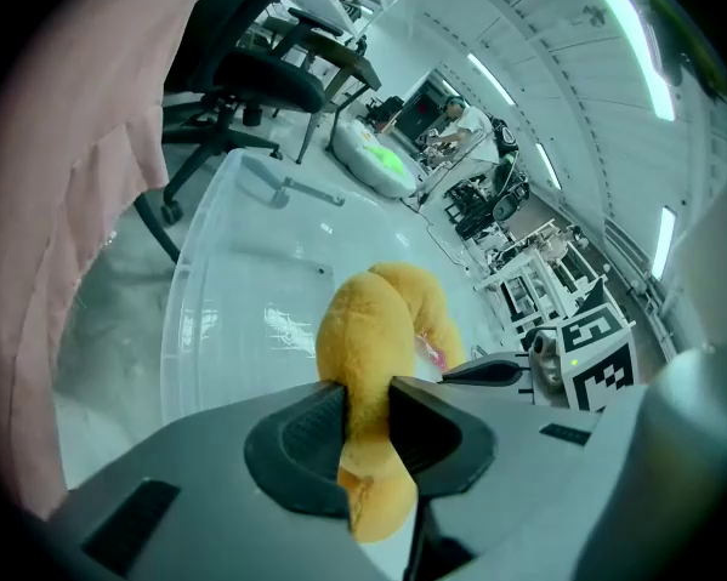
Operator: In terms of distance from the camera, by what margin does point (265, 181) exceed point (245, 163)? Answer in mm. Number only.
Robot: 55
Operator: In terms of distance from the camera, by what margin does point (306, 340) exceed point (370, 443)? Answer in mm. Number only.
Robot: 411
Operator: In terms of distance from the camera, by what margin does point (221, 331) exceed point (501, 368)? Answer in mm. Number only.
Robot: 206
